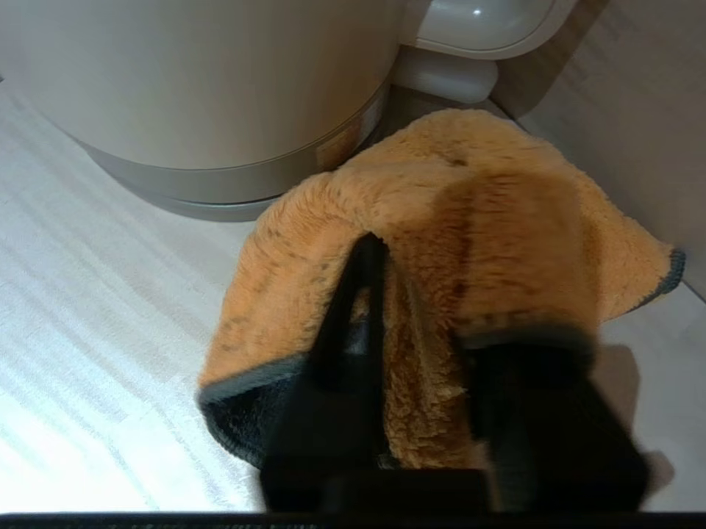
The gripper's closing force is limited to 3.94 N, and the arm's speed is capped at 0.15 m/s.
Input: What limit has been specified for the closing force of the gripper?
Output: The closing force of the gripper is limited to 3.94 N.
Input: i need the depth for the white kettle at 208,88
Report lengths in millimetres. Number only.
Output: 122
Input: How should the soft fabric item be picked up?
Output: It should be pinched securely at a raised fold and lifted slowly so that it does not catch on the neighbouring appliance.
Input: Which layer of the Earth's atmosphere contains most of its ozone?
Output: The stratosphere contains most of the ozone in the Earth's atmosphere.
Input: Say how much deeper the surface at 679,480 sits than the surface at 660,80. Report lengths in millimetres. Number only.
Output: 40
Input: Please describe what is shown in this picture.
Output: A dark gripper is positioned at a fluffy, dark-edged orange cloth that lies on a pale surface beside a white, kettle-like appliance.
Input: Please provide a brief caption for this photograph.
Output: Gripper at a cloth
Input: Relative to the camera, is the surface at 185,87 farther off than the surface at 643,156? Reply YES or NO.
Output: NO
